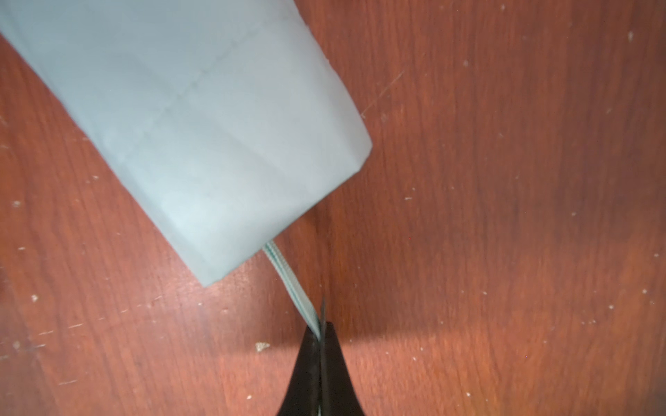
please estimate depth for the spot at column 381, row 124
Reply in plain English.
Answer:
It's 0.095 metres away.
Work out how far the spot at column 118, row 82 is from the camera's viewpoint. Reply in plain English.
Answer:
0.068 metres, roughly.
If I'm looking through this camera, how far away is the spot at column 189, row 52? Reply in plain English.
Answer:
It's about 0.067 metres away.
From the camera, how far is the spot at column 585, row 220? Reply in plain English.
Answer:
About 0.109 metres.
